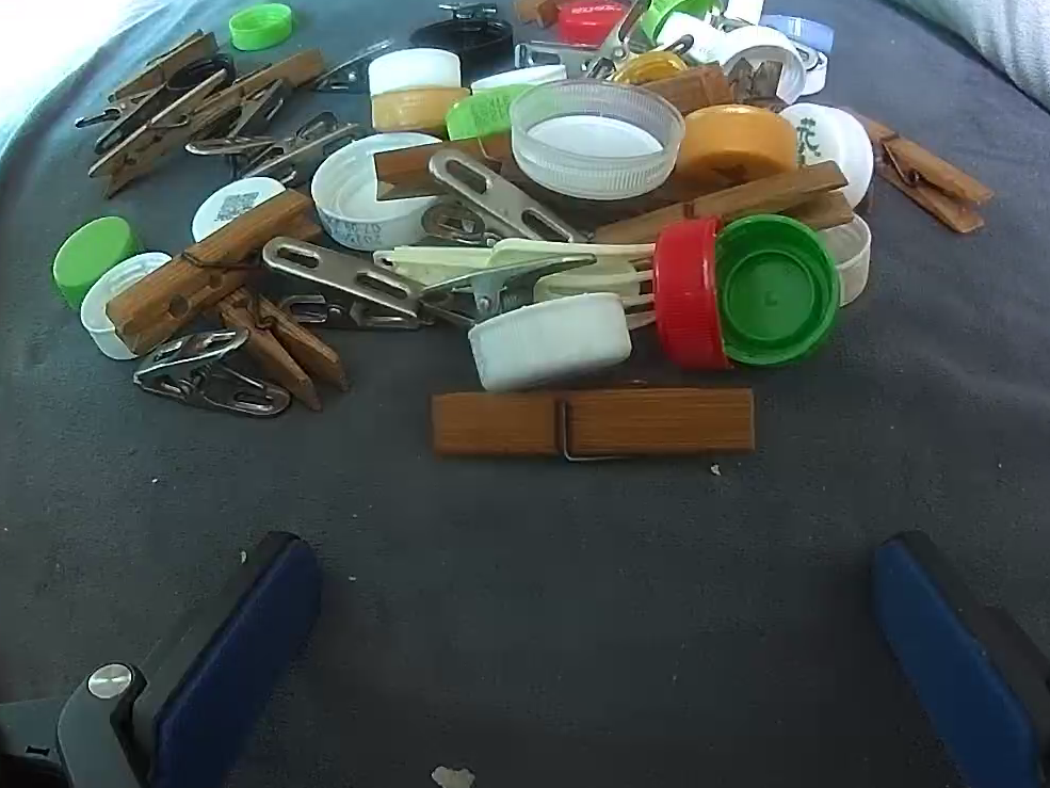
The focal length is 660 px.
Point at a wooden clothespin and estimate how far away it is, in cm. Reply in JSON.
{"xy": [592, 424], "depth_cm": 11.7}
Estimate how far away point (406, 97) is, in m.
0.17
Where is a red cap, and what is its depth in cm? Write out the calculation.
Location: (688, 294)
Opposite edges: (684, 220), (695, 369)
Apparent size = sqrt((695 - 684)^2 + (369 - 220)^2) = 149 px
Actual size: about 2.8 cm
Depth = focal length * actual size / apparent size = 660 * 2.8 / 149 = 12.4 cm
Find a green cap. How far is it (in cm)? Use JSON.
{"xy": [778, 291], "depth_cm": 12.7}
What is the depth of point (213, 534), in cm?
10.8
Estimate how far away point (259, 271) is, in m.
0.14
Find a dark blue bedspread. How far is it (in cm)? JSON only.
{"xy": [970, 481], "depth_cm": 11.2}
